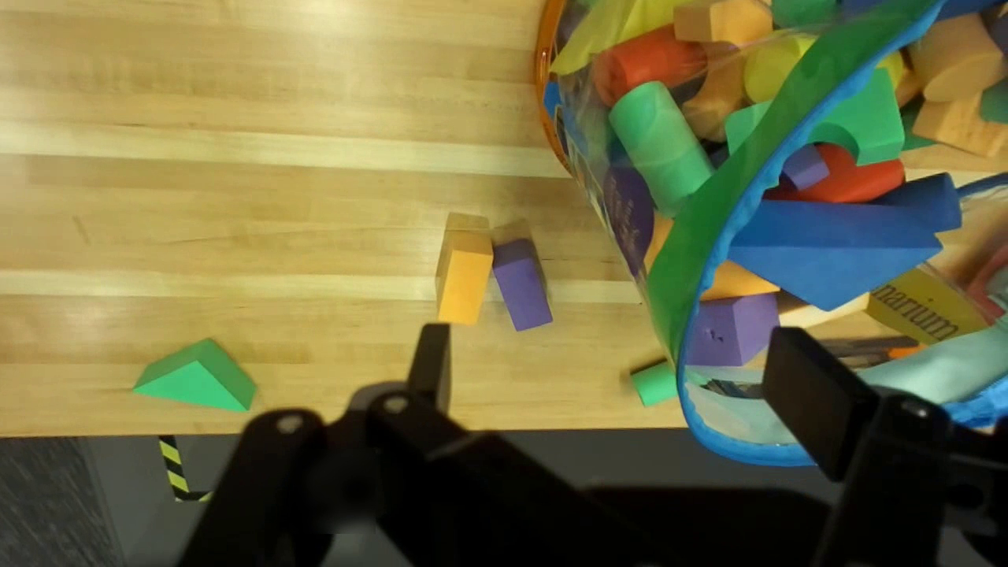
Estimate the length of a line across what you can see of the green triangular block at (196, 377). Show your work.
Physical size ≈ 6.1 cm
Endpoints: (192, 403), (202, 340)
Size in pixels = √((202 − 192)² + (403 − 340)²) = 64 px
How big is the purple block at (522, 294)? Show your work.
Physical size ≈ 8.2 cm
Endpoints: (509, 243), (531, 327)
Size in pixels = √((531 − 509)² + (327 − 243)²) = 87 px
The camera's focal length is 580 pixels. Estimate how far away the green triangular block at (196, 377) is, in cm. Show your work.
Distance from the camera = focal length × physical size / size in pixels = 580 × 6.1 / 64 = 55.3 cm
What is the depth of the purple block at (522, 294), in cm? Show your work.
Distance from the camera = focal length × physical size / size in pixels = 580 × 8.2 / 87 = 54.7 cm
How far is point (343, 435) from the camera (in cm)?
11.1
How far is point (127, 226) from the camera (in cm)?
49.3
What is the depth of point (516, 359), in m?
0.602
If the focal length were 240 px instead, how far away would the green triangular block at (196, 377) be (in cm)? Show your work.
Distance from the camera = focal length × physical size / size in pixels = 240 × 6.1 / 64 = 22.9 cm
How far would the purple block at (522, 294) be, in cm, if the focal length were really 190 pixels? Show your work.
Distance from the camera = focal length × physical size / size in pixels = 190 × 8.2 / 87 = 17.9 cm
